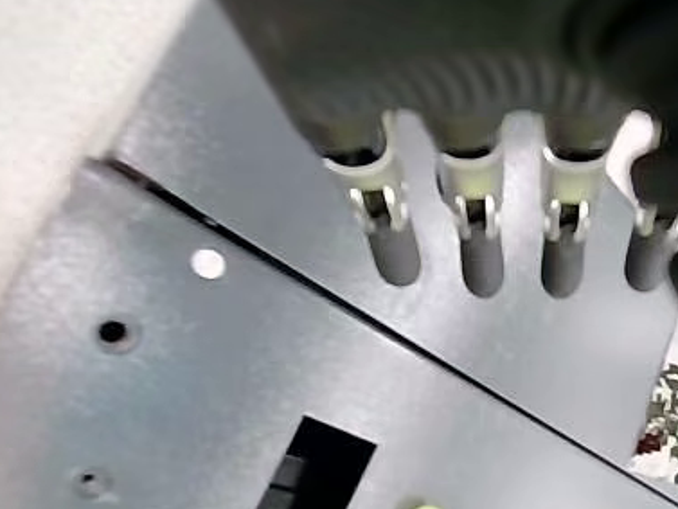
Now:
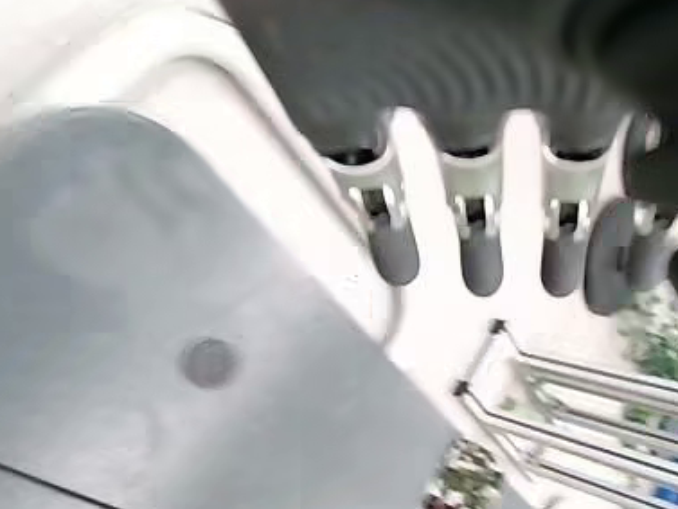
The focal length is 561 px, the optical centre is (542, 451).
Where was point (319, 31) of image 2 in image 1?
on the gripper
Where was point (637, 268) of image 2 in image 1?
on the gripper
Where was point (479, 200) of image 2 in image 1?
on the gripper
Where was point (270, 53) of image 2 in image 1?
on the gripper
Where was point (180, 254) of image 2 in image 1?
hidden
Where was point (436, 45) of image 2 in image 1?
on the gripper
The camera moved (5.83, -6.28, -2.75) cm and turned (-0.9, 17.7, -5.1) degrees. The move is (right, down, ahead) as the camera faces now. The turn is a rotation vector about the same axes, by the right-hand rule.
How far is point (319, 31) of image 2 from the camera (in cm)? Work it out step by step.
Same point in image 1: it moves with the camera, so can't triangulate
Depth ≈ 6.8 cm
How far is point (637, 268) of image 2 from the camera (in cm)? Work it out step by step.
Same point in image 1: it moves with the camera, so can't triangulate
Depth ≈ 16.7 cm
